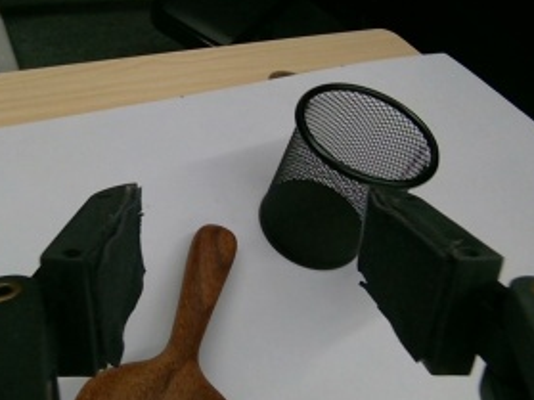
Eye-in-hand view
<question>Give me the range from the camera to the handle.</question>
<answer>~26.4 cm</answer>
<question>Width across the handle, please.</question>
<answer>~2.1 cm</answer>
